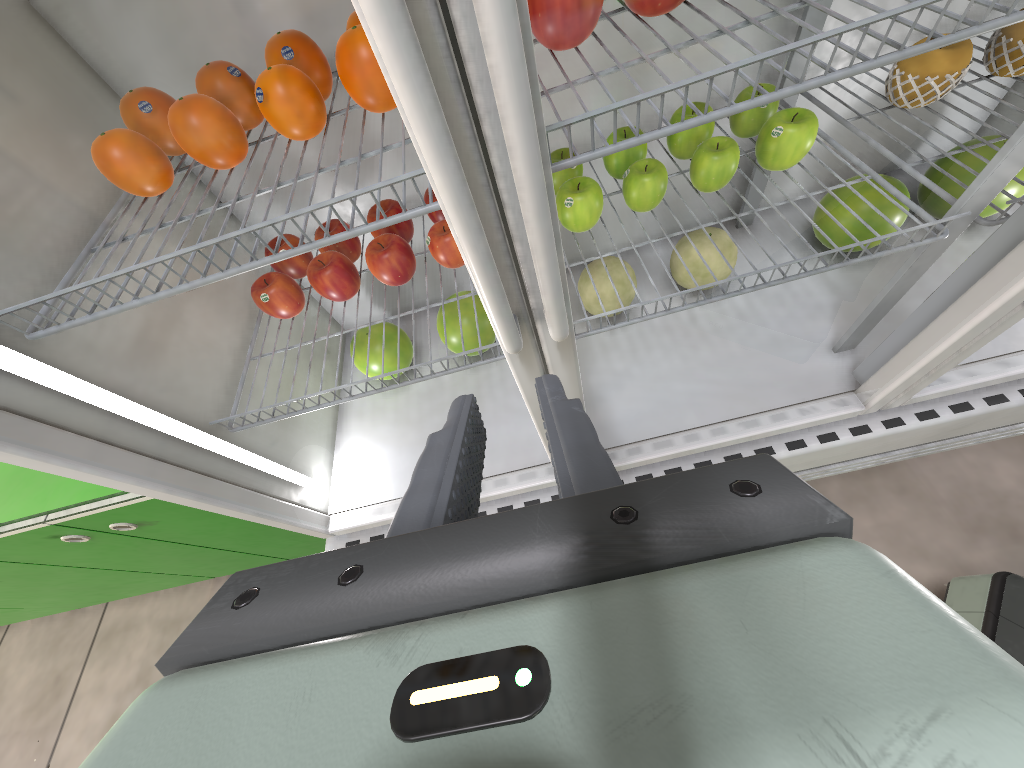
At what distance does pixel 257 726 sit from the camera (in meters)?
0.047

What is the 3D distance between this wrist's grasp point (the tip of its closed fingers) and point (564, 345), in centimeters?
21.8

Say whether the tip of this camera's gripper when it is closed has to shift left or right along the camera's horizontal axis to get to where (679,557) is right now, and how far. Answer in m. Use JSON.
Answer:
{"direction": "right", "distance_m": 0.025}

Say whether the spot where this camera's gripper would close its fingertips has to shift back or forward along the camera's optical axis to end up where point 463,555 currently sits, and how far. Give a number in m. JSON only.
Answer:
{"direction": "back", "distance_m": 0.119}

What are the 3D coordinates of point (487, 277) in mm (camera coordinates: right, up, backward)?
(-16, 69, -243)

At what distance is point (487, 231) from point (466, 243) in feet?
0.170

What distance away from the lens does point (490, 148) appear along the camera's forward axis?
0.724 ft

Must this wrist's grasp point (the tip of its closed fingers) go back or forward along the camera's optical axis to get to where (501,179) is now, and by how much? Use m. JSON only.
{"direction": "forward", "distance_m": 0.051}

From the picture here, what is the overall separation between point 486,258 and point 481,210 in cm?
4.3

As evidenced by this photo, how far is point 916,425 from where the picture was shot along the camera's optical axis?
28.34 inches

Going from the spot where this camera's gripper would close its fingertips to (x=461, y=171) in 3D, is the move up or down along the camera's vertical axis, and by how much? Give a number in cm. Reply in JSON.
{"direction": "up", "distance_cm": 11.8}

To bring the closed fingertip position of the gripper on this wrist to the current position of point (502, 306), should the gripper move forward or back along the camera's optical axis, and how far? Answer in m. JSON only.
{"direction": "forward", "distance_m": 0.082}

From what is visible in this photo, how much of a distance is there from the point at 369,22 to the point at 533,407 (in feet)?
1.302

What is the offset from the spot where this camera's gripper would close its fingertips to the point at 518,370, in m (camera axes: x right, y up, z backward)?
(0.008, 0.026, -0.229)

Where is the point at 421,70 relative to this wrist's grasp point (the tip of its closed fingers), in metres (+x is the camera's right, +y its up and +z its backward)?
(-0.035, 0.138, 0.034)

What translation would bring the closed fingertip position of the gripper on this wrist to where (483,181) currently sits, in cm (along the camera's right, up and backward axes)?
(-1.7, 13.8, -5.0)

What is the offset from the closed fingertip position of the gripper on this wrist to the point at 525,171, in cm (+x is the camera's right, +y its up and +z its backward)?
(0.8, 11.8, -0.4)

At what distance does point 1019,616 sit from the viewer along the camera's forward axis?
701mm

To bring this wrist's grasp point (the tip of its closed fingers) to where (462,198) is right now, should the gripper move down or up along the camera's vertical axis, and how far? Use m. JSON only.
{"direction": "up", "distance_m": 0.108}

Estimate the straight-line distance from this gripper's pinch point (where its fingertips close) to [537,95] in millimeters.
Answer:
168
